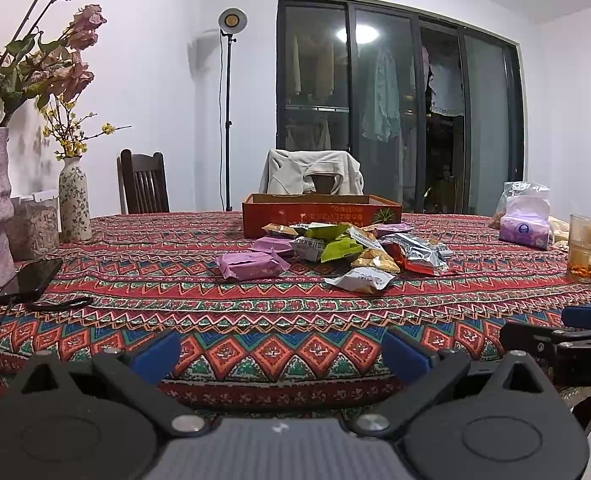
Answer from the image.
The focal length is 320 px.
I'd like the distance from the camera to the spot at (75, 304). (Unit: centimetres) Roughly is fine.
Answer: around 28 centimetres
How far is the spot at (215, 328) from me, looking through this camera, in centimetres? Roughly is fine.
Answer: around 27 centimetres
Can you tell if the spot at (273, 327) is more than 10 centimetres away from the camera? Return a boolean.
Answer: true
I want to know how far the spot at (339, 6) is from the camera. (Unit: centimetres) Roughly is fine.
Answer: around 201 centimetres
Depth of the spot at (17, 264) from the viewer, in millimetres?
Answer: around 388 millimetres
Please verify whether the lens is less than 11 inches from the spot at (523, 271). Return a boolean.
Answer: false
